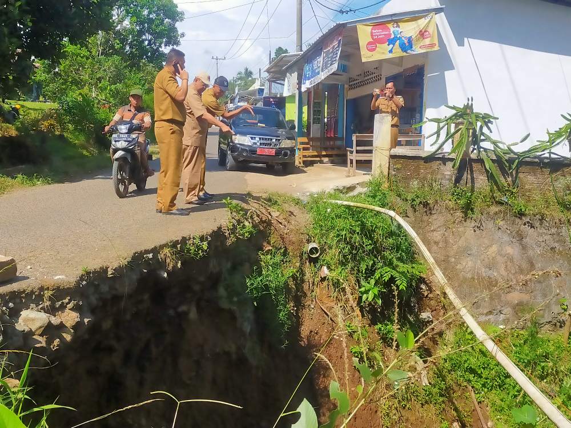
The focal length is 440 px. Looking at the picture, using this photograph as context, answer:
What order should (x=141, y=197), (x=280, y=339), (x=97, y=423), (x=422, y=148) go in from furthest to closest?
(x=422, y=148) > (x=141, y=197) > (x=280, y=339) > (x=97, y=423)

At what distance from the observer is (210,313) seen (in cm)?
461

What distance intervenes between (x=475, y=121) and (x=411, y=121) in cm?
427

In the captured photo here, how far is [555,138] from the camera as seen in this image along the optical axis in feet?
21.1

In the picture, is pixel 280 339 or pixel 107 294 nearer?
pixel 107 294

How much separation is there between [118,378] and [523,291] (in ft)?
19.1

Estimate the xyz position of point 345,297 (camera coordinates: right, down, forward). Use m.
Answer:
(0.80, 1.11, 5.86)

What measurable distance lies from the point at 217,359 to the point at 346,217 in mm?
2665

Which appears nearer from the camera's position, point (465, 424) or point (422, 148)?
point (465, 424)

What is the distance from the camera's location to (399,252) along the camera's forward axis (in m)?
6.09

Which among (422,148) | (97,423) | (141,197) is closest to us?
(97,423)

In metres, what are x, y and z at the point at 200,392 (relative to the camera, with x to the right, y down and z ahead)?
(-0.84, 1.77, 4.36)

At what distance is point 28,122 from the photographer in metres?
10.9

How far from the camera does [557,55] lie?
29.3ft

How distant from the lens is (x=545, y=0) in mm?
8805

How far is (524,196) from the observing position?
6.64 meters

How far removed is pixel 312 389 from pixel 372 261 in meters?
1.82

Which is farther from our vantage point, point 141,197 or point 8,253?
point 141,197

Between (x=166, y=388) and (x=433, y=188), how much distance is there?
16.5 ft

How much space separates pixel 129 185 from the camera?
24.6ft

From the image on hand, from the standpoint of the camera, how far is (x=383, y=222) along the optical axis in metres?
6.16

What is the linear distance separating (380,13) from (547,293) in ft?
25.8

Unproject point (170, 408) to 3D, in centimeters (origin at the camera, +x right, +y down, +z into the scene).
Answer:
(-103, 175, 396)
